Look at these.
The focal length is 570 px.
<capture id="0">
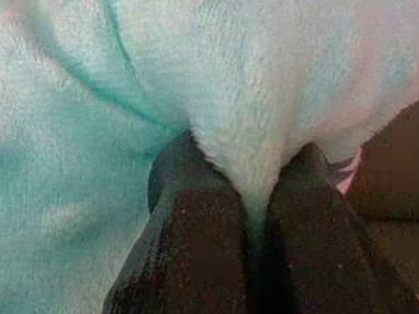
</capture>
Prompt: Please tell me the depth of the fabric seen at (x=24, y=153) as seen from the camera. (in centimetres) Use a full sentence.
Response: The camera is separated from the fabric seen at (x=24, y=153) by 10.0 centimeters.

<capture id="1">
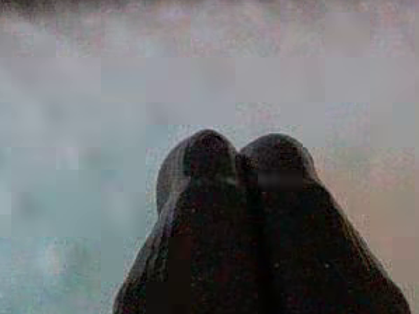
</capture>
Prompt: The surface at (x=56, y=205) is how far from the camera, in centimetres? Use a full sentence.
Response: From where the picture was taken, the surface at (x=56, y=205) is about 12.9 centimeters away.

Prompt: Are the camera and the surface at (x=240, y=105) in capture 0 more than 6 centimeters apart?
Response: Yes

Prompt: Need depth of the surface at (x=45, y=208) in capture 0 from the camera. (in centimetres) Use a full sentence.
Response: The surface at (x=45, y=208) in capture 0 is at a depth of 10.0 centimeters.

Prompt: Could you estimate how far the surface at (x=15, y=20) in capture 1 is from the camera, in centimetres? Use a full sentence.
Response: Seen from the camera, the surface at (x=15, y=20) in capture 1 lies at a depth of 18.6 centimeters.

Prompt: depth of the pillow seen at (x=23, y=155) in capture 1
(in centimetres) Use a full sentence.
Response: The pillow seen at (x=23, y=155) in capture 1 lies at roughly 13.9 centimeters from the camera.

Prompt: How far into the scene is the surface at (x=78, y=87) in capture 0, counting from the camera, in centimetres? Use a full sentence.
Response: The camera sees the surface at (x=78, y=87) in capture 0 at a depth of 10.0 centimeters.

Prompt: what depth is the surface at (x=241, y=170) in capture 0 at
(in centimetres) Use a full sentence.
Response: Measured from the camera, the surface at (x=241, y=170) in capture 0 is 8.0 centimeters away.

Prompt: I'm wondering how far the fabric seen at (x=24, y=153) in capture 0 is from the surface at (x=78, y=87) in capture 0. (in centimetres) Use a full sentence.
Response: The straight-line distance between the surface at (x=78, y=87) in capture 0 and the fabric seen at (x=24, y=153) in capture 0 is 1.5 centimeters.

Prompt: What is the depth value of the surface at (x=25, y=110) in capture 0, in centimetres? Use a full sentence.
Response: The picture puts the surface at (x=25, y=110) in capture 0 at a depth of 10.0 centimeters.

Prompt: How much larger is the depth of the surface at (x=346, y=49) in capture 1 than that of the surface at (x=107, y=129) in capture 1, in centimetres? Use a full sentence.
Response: The range offset of the surface at (x=346, y=49) in capture 1 beyond the surface at (x=107, y=129) in capture 1 is 2.4 centimeters.

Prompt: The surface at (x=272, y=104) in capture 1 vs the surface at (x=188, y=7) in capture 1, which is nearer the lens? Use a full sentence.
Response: Checking the surface at (x=272, y=104) in capture 1 against the surface at (x=188, y=7) in capture 1, the one with less depth is the surface at (x=272, y=104) in capture 1.

